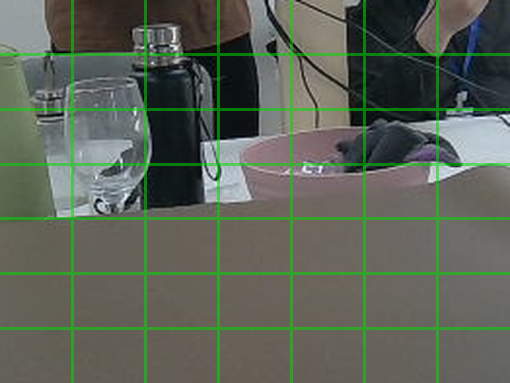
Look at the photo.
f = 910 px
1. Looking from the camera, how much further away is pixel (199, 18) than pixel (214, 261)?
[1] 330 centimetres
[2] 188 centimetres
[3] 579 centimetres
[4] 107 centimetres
4
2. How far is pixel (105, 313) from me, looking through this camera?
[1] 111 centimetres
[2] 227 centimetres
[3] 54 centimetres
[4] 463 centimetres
3
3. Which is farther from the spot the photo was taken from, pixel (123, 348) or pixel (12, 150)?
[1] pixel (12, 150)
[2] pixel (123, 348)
1
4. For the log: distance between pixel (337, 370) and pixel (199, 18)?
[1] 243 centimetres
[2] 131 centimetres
2
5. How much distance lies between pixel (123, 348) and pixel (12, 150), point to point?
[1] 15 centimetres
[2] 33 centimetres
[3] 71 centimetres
2
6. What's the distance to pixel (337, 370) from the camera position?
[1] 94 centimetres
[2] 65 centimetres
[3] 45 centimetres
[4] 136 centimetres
3
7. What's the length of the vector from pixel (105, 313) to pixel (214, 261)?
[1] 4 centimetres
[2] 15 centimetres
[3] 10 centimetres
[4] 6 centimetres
3
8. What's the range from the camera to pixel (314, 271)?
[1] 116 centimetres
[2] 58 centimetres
2
